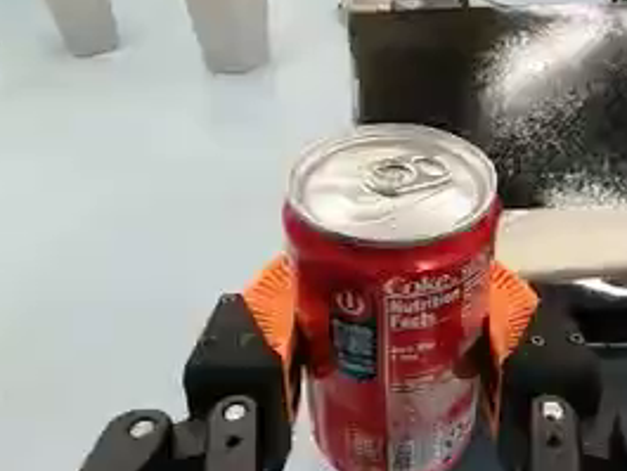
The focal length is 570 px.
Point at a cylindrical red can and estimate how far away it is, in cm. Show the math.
Pixel: (372, 382)
Endpoints: (296, 306), (486, 306)
Size in the image = 486 − 296 = 190 px
Actual size ≈ 5.2 cm
Depth = focal length × actual size ÷ size in the image = 570 × 5.2 ÷ 190 = 15.6 cm
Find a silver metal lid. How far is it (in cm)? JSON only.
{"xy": [401, 185], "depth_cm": 15.7}
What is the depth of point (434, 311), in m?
0.146
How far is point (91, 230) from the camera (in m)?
1.485
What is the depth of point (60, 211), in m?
1.544
